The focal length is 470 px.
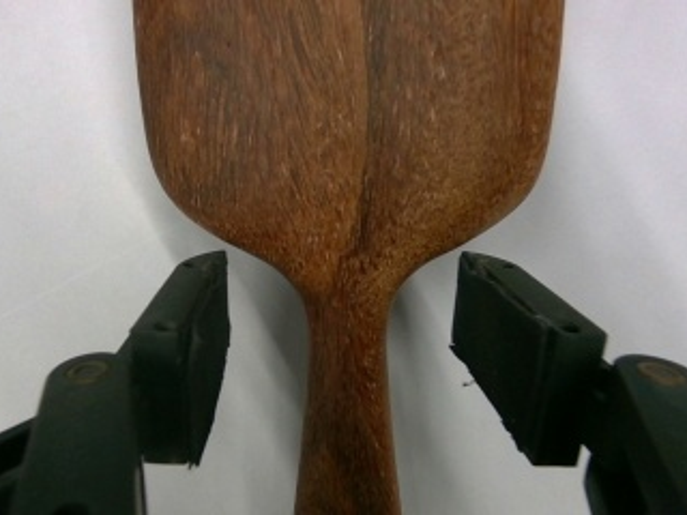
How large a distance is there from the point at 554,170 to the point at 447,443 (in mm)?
77

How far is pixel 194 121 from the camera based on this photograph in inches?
3.35

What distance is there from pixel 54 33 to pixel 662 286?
175mm

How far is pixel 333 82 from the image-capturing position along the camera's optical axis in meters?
0.081

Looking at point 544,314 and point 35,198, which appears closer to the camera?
point 544,314

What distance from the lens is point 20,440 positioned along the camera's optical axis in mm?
57

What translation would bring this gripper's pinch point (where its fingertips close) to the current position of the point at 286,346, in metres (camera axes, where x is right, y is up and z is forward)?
(-0.014, -0.017, 0.012)

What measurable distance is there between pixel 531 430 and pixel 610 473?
0.012 m

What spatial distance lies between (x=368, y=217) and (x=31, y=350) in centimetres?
10.1

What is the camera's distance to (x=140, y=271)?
12.1 cm

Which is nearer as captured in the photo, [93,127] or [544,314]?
[544,314]

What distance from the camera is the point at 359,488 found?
101 mm

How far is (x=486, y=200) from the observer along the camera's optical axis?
0.301 feet

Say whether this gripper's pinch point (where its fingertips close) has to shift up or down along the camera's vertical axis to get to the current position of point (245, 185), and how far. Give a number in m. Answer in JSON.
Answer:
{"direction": "up", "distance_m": 0.020}

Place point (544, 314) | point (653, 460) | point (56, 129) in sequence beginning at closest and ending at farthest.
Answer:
point (653, 460) → point (544, 314) → point (56, 129)

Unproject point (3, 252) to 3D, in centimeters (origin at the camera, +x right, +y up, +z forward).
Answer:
(-9.3, 0.1, 11.9)

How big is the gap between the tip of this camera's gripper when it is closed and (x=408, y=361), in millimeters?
31

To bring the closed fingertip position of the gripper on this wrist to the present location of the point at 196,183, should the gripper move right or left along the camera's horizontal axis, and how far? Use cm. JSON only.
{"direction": "left", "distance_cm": 2.7}

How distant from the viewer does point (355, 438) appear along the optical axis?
100 mm

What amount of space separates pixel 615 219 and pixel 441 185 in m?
0.066

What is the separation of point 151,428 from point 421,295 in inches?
3.09

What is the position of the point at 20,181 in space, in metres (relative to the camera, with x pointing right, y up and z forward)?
(-0.088, 0.021, 0.119)

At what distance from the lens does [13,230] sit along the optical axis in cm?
11.9

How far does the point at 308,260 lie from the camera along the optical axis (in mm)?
90

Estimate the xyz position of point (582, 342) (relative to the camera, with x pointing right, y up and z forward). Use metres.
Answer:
(0.034, -0.012, 0.070)

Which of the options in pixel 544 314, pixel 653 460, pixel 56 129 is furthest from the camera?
pixel 56 129

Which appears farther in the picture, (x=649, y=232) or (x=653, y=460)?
(x=649, y=232)
